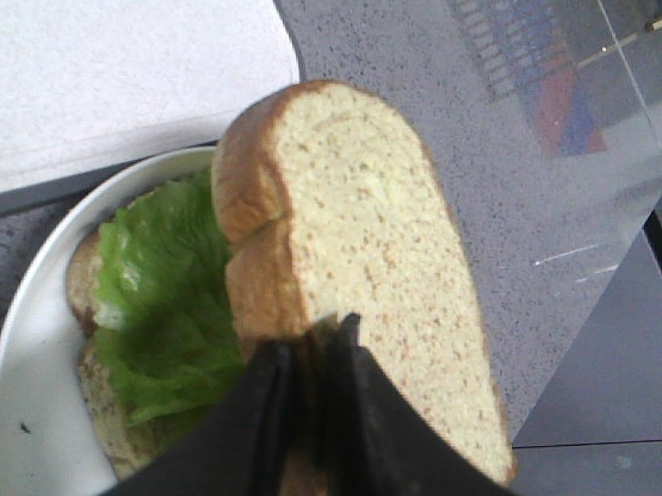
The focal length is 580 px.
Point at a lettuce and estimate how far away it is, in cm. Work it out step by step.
Pixel: (166, 339)
Endpoints: (149, 193), (176, 419)
Span in pixels = √((176 − 149)² + (419 − 193)²) = 228 px
True span ≈ 6.6 cm
Distance from the camera = focal length × true span ÷ span in pixels = 580 × 6.6 ÷ 228 = 16.8 cm
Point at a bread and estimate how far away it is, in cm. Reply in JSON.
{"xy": [335, 219], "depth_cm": 14.2}
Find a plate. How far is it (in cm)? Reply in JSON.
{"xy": [47, 465], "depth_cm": 15.7}
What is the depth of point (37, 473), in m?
0.154
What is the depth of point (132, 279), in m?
0.165
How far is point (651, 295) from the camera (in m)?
0.837
